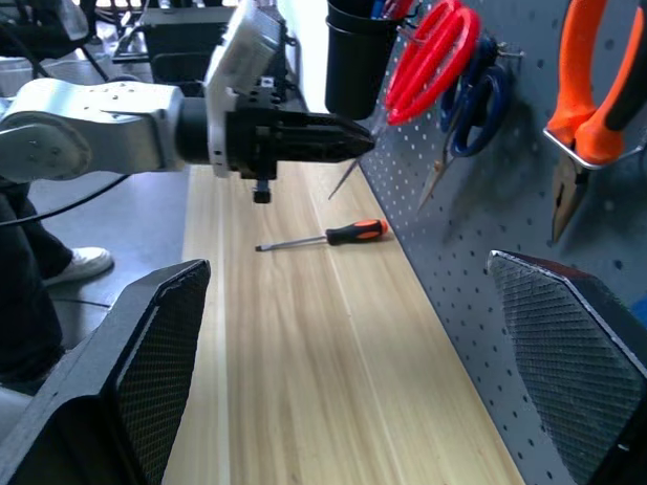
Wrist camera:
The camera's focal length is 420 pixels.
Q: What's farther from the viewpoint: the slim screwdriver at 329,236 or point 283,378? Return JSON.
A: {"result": "slim screwdriver at 329,236"}
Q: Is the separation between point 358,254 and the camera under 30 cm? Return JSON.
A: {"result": false}
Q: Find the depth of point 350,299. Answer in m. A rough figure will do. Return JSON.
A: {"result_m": 0.46}
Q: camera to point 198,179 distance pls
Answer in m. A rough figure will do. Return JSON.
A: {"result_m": 0.66}
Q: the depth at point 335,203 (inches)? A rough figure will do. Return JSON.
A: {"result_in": 24}
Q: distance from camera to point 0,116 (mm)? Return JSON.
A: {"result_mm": 280}
